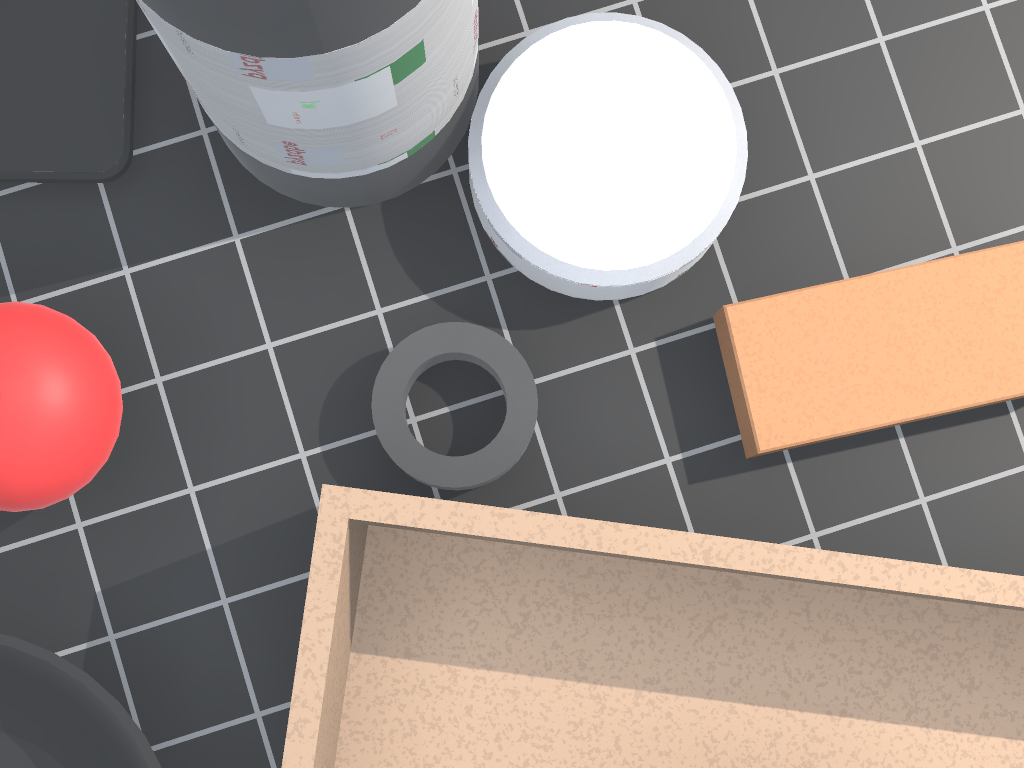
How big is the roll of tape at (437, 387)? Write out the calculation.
True size ~ 5.1 cm
Opposite edges: (396, 346), (514, 464)
Apparent size = sqrt((514 - 396)**2 + (464 - 346)**2) = 167 px
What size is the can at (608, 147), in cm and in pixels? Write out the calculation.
True size ~ 8.7 cm
Opposite edges: (608, 13), (608, 299)
Apparent size = 299 - 13 = 286 px
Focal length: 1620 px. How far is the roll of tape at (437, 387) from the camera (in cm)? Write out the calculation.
Distance from the camera = focal length * true size / apparent size = 1620 * 5.1 / 167 = 49.5 cm
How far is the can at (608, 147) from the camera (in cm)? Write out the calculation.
Distance from the camera = focal length * true size / apparent size = 1620 * 8.7 / 286 = 49.3 cm
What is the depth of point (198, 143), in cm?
52.2
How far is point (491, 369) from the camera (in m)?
0.502
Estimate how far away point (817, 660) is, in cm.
50.4
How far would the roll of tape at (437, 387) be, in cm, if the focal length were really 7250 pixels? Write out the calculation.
Distance from the camera = focal length * true size / apparent size = 7250 * 5.1 / 167 = 221.4 cm
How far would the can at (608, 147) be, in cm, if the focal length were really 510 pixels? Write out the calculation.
Distance from the camera = focal length * true size / apparent size = 510 * 8.7 / 286 = 15.5 cm
